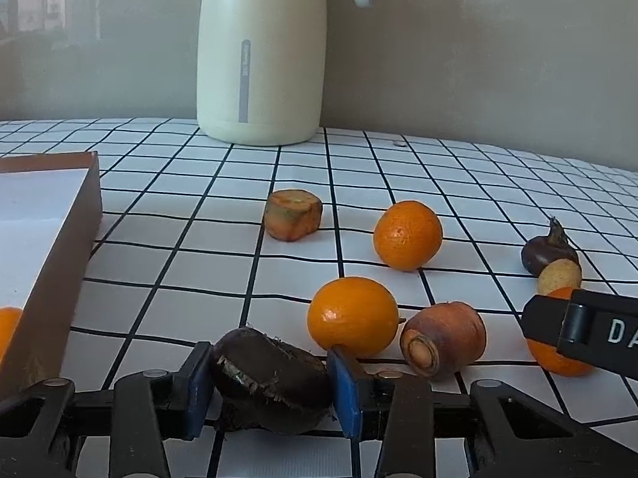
Prompt: If the image is cropped to the columns between its left edge and the small orange at 408,234's center, is the cream thermos jug's center inside the crop?
Response: Yes

Prompt: Which sits closer to the frame's left border: the cream thermos jug or the small orange at 408,234?
Response: The cream thermos jug

Prompt: Suppose someone insists the small orange at 408,234 is not farther from the camera than the cream thermos jug. Are they wrong or right?
Response: Right

Prompt: If you pan a magnifier downward starting at the photo's top edge, which of the small orange at 408,234 or the cream thermos jug does it pass over first?
Response: The cream thermos jug

